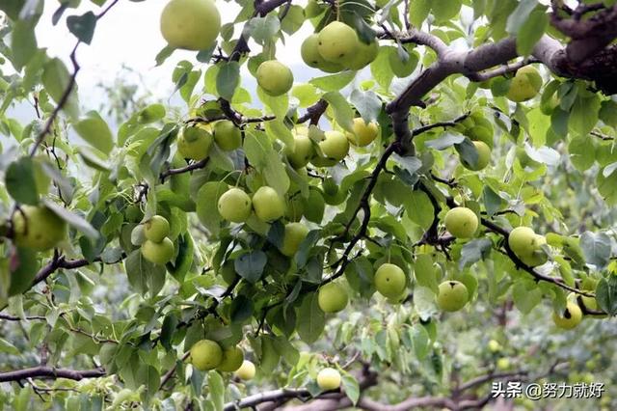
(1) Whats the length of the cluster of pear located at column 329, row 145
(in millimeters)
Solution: 152
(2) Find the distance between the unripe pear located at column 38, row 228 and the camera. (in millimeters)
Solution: 1226
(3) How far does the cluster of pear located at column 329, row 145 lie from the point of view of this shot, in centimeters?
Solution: 186.1
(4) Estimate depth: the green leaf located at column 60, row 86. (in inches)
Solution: 52.8
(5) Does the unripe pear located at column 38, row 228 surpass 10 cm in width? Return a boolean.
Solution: False
